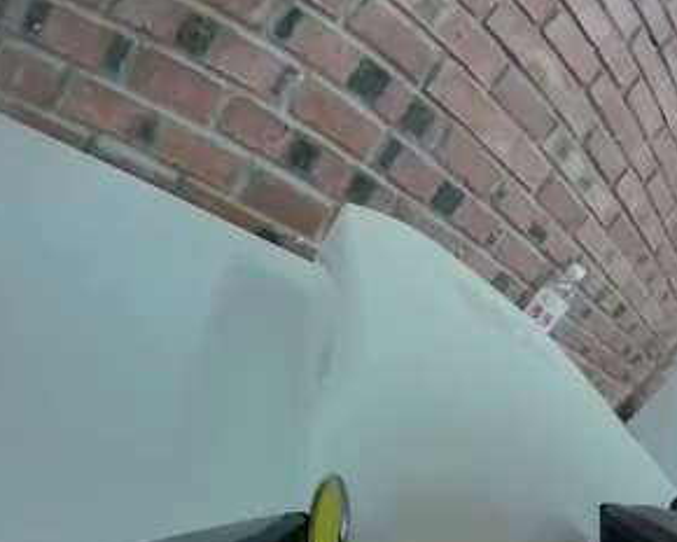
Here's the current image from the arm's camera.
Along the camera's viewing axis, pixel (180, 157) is 0.437 m out.
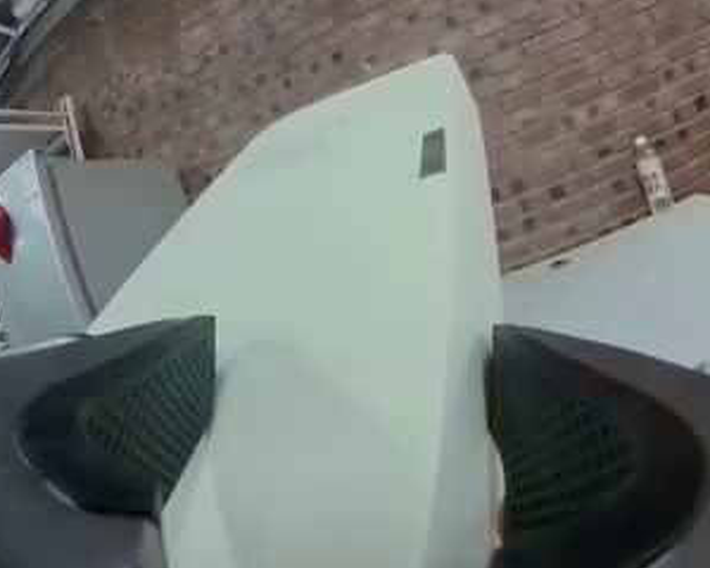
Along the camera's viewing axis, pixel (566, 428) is 0.070 m out.
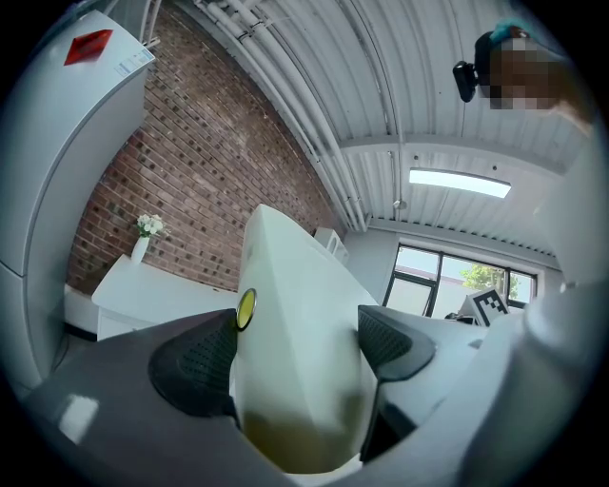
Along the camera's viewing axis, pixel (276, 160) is 1.383 m out.
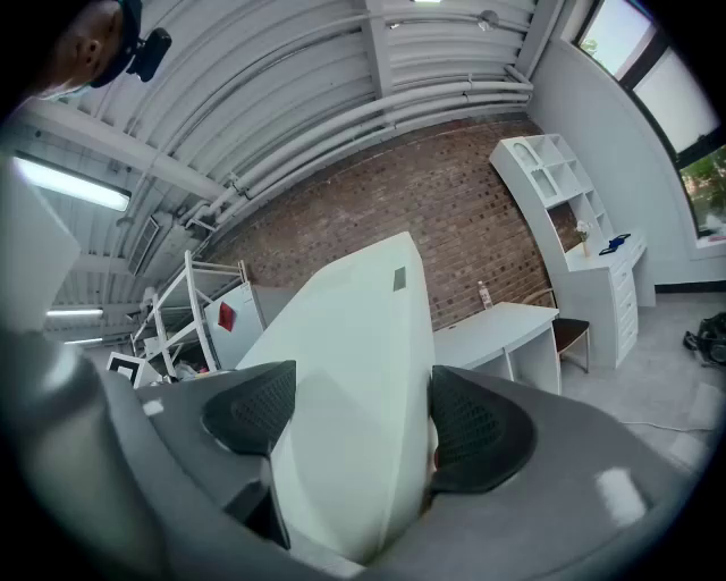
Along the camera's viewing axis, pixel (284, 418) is 0.072 m out.
